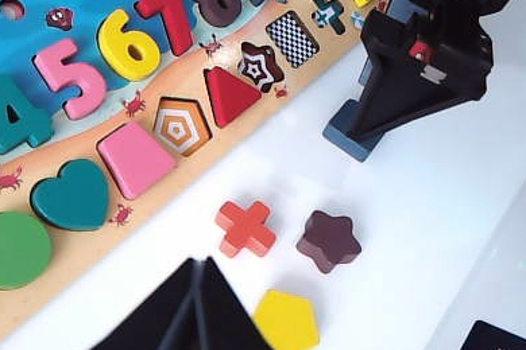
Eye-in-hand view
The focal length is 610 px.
If you index the photo as a matrix with rows counted from the top, does the star cut-out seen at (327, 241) sit in a later row than the yellow pentagon block seen at (285, 321)? no
If the photo is revealed on screen with a downward wipe, which of the star cut-out or the yellow pentagon block seen at (285, 321) shows up first? the star cut-out
